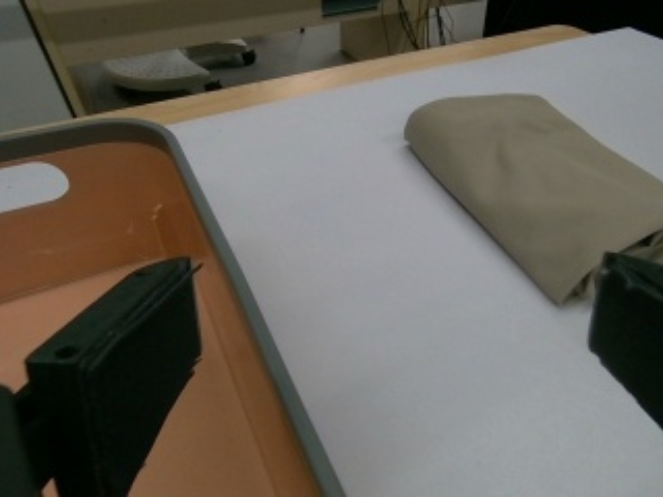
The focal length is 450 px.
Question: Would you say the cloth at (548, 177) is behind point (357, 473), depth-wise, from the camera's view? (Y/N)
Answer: Y

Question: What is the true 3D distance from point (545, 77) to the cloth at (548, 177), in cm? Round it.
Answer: Roughly 25 cm.

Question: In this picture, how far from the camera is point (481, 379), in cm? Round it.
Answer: Close to 22 cm.

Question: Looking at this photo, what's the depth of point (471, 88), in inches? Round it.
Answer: It's roughly 18 in from the lens.

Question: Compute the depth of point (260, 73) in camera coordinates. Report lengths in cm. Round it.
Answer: Somewhere near 192 cm.

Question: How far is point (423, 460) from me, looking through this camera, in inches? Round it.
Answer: 7 in from the camera.

